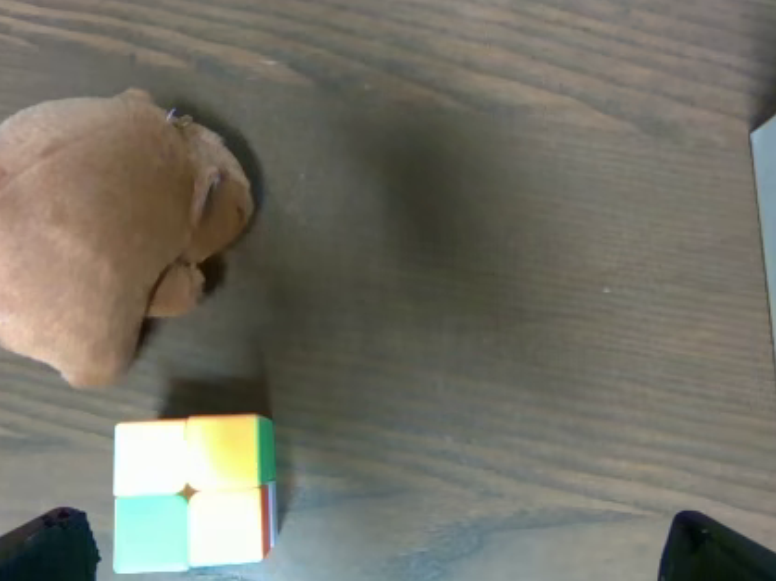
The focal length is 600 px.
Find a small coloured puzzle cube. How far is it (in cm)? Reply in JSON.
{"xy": [193, 465], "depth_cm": 20.3}
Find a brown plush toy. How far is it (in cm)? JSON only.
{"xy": [75, 217], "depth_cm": 18.6}
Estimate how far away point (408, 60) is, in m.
0.294
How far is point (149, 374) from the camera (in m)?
0.258
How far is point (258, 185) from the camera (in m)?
0.277
